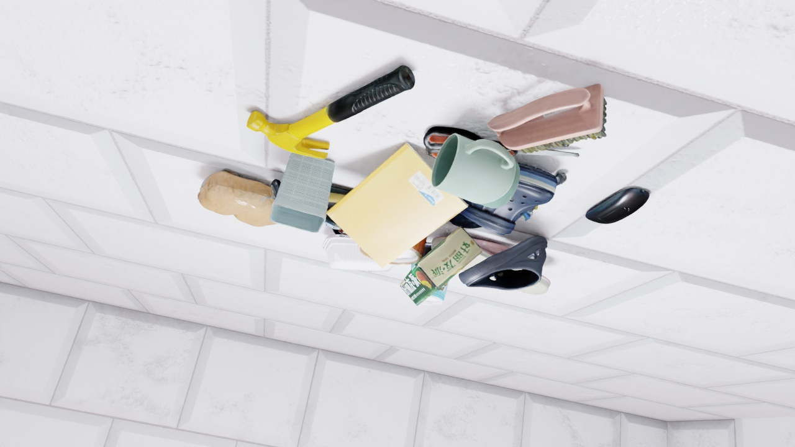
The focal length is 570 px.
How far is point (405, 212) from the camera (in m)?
0.95
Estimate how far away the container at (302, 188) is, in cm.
99.4
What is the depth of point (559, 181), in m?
0.94
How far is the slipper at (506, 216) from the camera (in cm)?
95.0
